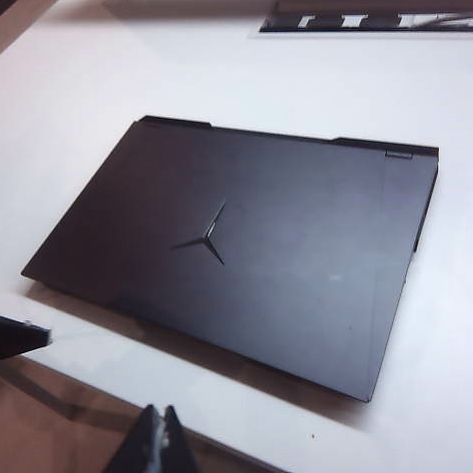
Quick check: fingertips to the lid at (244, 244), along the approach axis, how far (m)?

0.297 m.

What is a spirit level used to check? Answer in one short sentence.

A spirit level is used to check whether a surface is level or upright.

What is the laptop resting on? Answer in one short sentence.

The laptop is resting on a flat, white surface.

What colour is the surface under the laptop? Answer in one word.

White

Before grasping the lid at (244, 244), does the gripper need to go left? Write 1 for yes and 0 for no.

0

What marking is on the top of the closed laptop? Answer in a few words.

A three-pointed, star-like logo

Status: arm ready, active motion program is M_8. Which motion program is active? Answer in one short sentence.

The active motion program is M_8.

